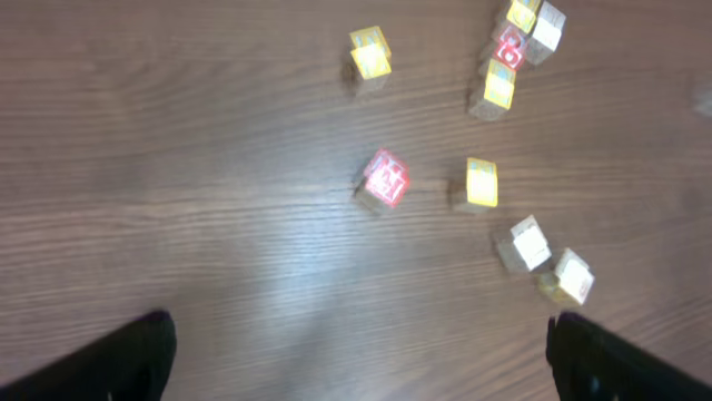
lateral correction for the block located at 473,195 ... Right.
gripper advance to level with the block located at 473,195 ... 21.4 centimeters.
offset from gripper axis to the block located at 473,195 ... 10.1 centimeters right, 6.1 centimeters down.
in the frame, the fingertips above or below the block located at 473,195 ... Below.
